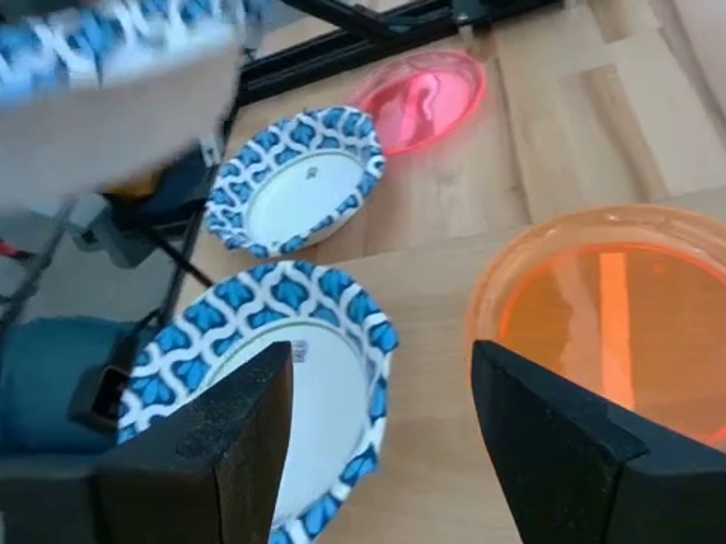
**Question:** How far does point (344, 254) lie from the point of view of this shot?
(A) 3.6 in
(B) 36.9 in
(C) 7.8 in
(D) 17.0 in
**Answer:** D

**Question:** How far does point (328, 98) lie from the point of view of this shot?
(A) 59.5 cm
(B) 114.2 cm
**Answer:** A

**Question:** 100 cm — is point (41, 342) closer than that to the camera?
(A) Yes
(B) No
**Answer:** A

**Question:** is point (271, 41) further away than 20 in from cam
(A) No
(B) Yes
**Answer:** B

